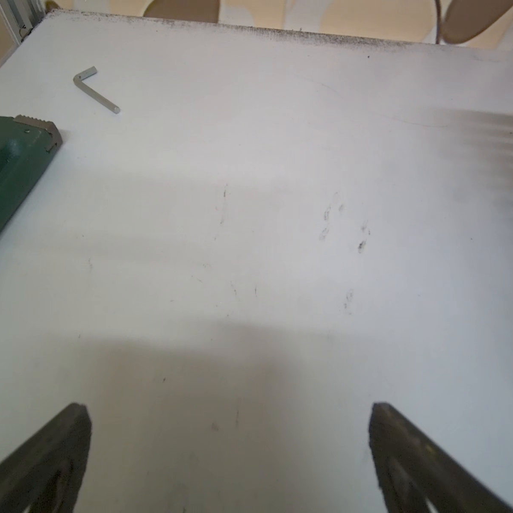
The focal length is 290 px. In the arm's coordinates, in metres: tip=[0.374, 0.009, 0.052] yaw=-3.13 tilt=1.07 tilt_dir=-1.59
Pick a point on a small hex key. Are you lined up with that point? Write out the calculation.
Small hex key: at (95, 91)
Spot straight below the gripper: (224, 429)
Gap right in the picture: about -0.117 m
Gap up in the picture: about 0.245 m
Picture right, in the arm's axes = (cos(yaw), sin(yaw)) = (cos(-3.13), sin(-3.13)) = (-1.000, -0.012)
Picture up, in the arm's axes = (-sin(yaw), cos(yaw)) = (0.012, -1.000)
Move = gap right * picture right + gap up * picture up = -0.117 * (-1.000, -0.012) + 0.245 * (0.012, -1.000) = (0.120, -0.244) m
Target = tip + move = (0.374, 0.009) + (0.120, -0.244) = (0.494, -0.235) m
Length of the move = sqrt(0.120^2 + (-0.244)^2) = 0.272 m
Lined up (within 0.02 m)? 0.272 >= 0.02, so no
